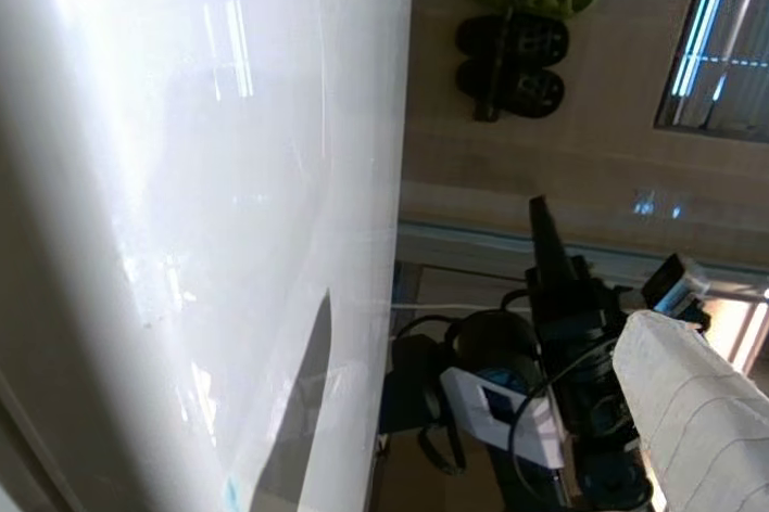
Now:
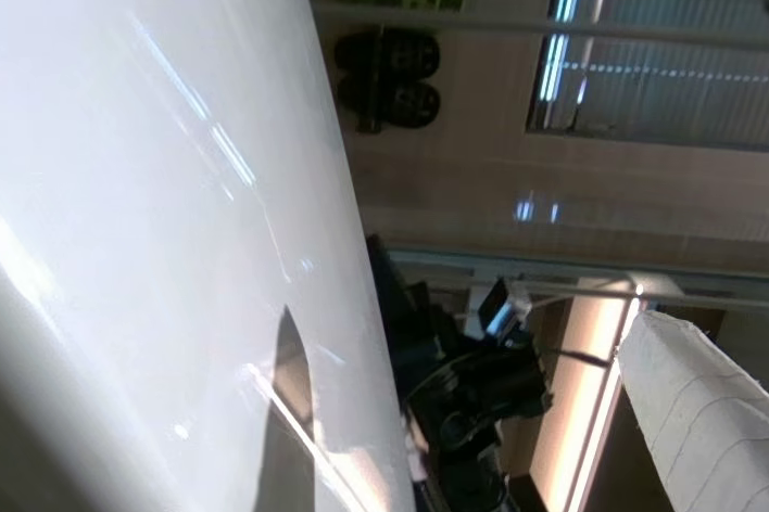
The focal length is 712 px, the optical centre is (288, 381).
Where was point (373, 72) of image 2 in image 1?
[496, 56]
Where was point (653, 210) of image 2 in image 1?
out of view
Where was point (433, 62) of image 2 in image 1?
[561, 49]
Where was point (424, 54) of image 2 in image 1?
[552, 41]
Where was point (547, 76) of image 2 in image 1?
[683, 69]
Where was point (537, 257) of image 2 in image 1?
[667, 255]
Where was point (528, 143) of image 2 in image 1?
[656, 140]
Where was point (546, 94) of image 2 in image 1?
[680, 89]
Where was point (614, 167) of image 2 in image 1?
[748, 170]
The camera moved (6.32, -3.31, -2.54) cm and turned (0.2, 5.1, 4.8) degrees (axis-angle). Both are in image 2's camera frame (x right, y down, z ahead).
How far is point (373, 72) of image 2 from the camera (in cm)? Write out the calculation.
In image 1: (496, 56)
Lens distortion: small
With the camera's turn undone = (496, 56) rotated by (-0.2, -5.1, -4.8) degrees = (402, 52)
Parallax in x = 402 − 373 = 29 px
Pixels from centre = 402 − 288 = 114 px
Depth = (focal length × move right − pixels from centre × move ahead) ÷ parallax = (712 × 6.32 − 114 × (-2.54)) ÷ 29 = (4499.84 − (-289.56)) ÷ 29 = 4789.4 ÷ 29 = 165.2 cm
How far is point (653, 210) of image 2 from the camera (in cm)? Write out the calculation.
In image 1: out of view, so can't triangulate
Estimated depth ≈ 168.2 cm
